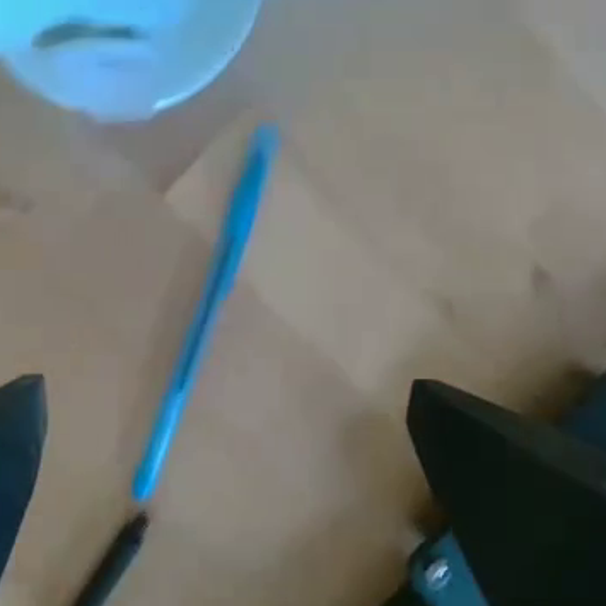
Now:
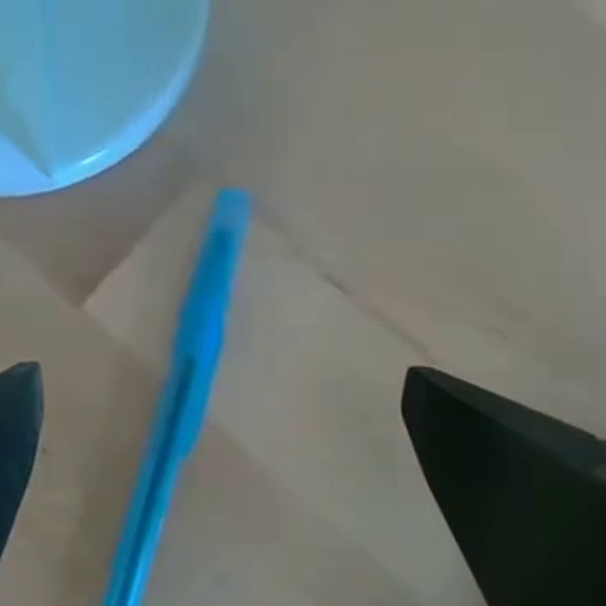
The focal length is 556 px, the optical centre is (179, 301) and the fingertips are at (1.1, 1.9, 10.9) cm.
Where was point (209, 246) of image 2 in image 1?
[251, 162]
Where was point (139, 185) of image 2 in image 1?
[204, 113]
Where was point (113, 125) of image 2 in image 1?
[190, 76]
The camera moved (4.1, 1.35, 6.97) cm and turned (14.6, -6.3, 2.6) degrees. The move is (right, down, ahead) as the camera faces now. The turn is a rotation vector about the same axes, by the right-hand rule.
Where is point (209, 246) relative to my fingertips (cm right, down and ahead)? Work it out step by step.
In image 1: (251, 162)
Lens distortion: small
Without the rotation = (251, 162) rotated by (-14.6, 6.3, -2.6) degrees = (308, 301)
Parallax in x = 308 - 209 = 99 px
Pixels from centre = 308 - 179 = 129 px
Depth = (focal length * move right - pixels from centre * move ahead) / parallax = (556 * 4.1 - 129 * 6.97) / 99 = (2279.6 - 899.13) / 99 = 1380.47 / 99 = 13.9 cm
Right of the camera = (x - centre x) * depth / focal length = (209 - 179) * 13.9 / 556 = 0.8 cm
Down from the camera = (y - centre y) * depth / focal length = (246 - 301) * 13.9 / 556 = -1.4 cm
From the fingertips = (right, down, depth) - fingertips = (0.8, -1.4, 13.9) - (1.1, 1.9, 10.9) = (-0.3, -3.3, 3.0) cm
Between the fingers? no
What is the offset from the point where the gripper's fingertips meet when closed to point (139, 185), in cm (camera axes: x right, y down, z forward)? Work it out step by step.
In image 1: (204, 113)
Lens distortion: small
Without the rotation = (204, 113) rotated by (-14.6, 6.3, -2.6) degrees = (258, 258)
Parallax in x = 258 - 139 = 119 px
Pixels from centre = 258 - 179 = 79 px
Depth = (focal length * move right - pixels from centre * move ahead) / parallax = (556 * 4.1 - 79 * 6.97) / 119 = (2279.6 - 550.63) / 119 = 1728.97 / 119 = 14.5 cm
Right of the camera = (x - centre x) * depth / focal length = (139 - 179) * 14.5 / 556 = -1.0 cm
Down from the camera = (y - centre y) * depth / focal length = (185 - 301) * 14.5 / 556 = -3.0 cm
From the fingertips = (right, down, depth) - fingertips = (-1.0, -3.0, 14.5) - (1.1, 1.9, 10.9) = (-2.1, -4.9, 3.6) cm
Between the fingers? no
